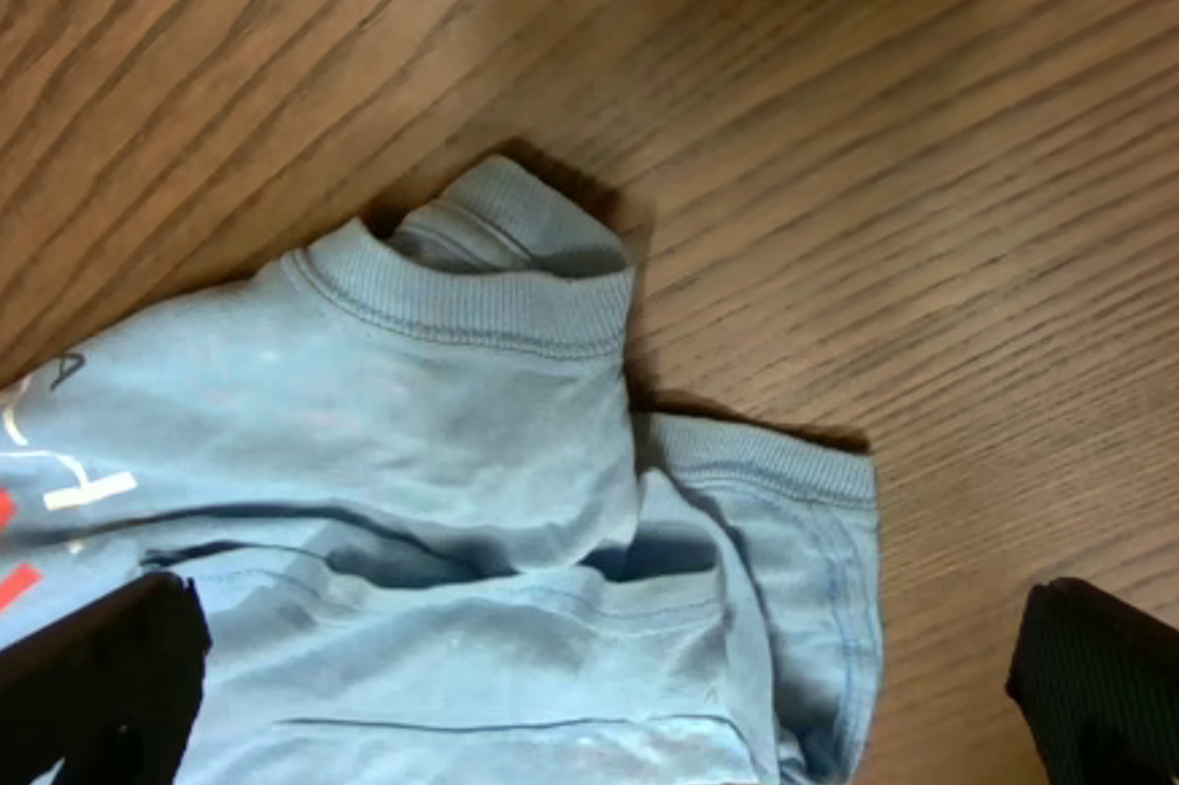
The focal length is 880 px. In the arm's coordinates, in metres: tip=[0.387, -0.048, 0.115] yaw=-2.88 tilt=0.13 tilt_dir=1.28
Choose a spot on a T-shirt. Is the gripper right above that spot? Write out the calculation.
T-shirt: pixel (538, 584)
Where the gripper would land: (650, 180)
Offset right in the picture ≈ -0.028 m
Offset up in the picture ≈ -0.113 m
Picture right, in the arm's axes = (cos(yaw), sin(yaw)) = (cos(-2.88), sin(-2.88)) = (-0.966, -0.259)
Picture up, in the arm's axes = (-sin(yaw), cos(yaw)) = (0.259, -0.966)
Move = offset right × picture right + offset up × picture up = -0.028 × (-0.966, -0.259) + (-0.113) × (0.259, -0.966) = (-0.002, 0.116) m
Goal = tip + move = (0.387, -0.048) + (-0.002, 0.116) = (0.385, 0.068) m
Length of the move = √((-0.002)² + 0.116²) = 0.116 m
Lined up (within 0.02 m)? 0.116 ≥ 0.02, so no
